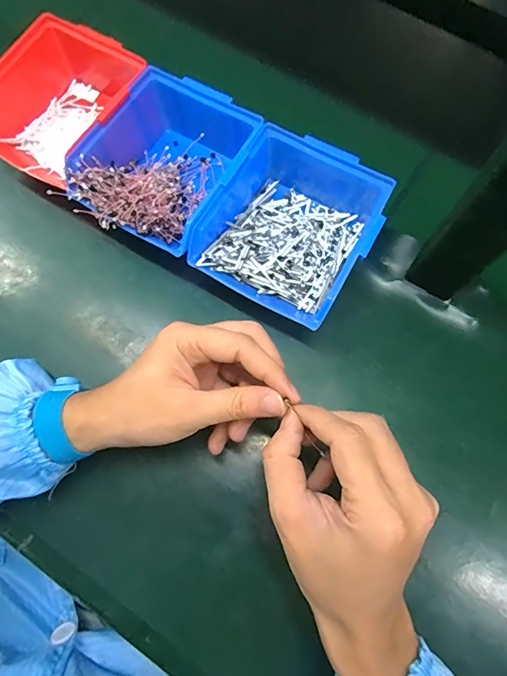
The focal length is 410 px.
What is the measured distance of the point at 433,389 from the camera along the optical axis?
343mm

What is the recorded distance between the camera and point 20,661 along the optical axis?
0.31 metres

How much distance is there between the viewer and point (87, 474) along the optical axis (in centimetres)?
32.8

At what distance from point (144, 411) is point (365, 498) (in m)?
0.14

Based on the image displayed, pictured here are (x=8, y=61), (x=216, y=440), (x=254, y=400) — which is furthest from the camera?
(x=8, y=61)

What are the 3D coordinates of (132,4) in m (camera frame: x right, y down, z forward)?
(-0.145, -0.399, 0.491)

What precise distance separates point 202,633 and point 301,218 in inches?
13.40

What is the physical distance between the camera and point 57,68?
405mm

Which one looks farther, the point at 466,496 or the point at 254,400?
the point at 466,496

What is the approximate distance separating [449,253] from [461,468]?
16.9 centimetres

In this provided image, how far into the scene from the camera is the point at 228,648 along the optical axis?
28.6 cm

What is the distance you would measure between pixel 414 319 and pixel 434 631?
0.24 metres

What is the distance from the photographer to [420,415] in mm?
338

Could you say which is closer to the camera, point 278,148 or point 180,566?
point 180,566

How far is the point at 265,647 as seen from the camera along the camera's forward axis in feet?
0.95

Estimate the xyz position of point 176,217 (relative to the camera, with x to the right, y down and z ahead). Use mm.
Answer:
(-68, -106, 360)

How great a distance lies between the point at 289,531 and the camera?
22.6 centimetres

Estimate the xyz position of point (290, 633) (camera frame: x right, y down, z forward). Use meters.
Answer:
(0.026, 0.211, 0.293)

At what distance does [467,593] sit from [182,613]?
0.21 meters

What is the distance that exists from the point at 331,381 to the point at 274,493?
13.5cm

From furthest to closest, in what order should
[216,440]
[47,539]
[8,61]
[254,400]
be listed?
[8,61], [47,539], [216,440], [254,400]

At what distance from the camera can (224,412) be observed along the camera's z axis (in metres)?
0.25

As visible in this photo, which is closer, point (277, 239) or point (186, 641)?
point (186, 641)
